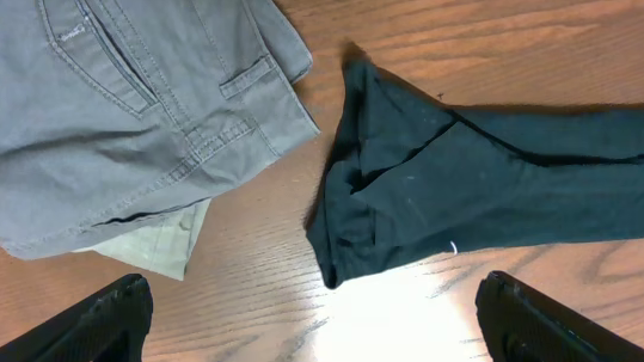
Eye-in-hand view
Question: Estimate how far from the lens the grey garment at (120,54) is.
A) 5.9 in
B) 16.9 in
C) 28.6 in
D) 10.0 in
Answer: D

Question: Seen from my wrist camera, is the grey garment at (120,54) above or below my line, and how far?
A) up 0.8 in
B) down 0.8 in
Answer: A

Question: Along the gripper's forward direction, how far do the fingertips have left to the dark cloth at (478,179)?
A) 40.1 in
B) 9.0 in
C) 14.8 in
D) 24.4 in
Answer: B

